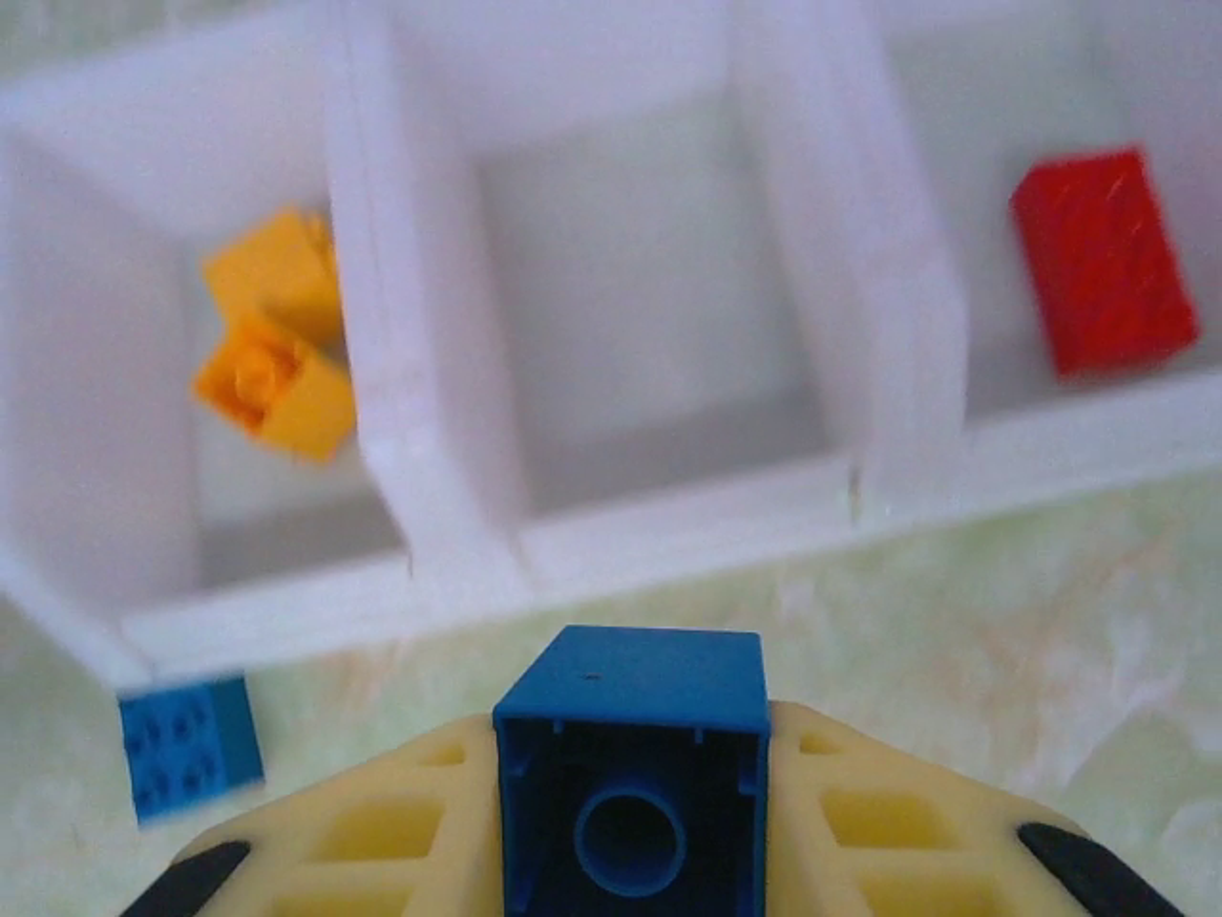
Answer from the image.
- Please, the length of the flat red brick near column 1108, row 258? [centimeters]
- 6.7 cm.
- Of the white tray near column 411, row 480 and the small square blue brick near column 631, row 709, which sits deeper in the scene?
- The white tray.
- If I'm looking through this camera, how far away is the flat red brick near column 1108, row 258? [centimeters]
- 21.4 cm.
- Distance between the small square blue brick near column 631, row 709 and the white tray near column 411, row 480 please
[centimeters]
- 11.5 cm.
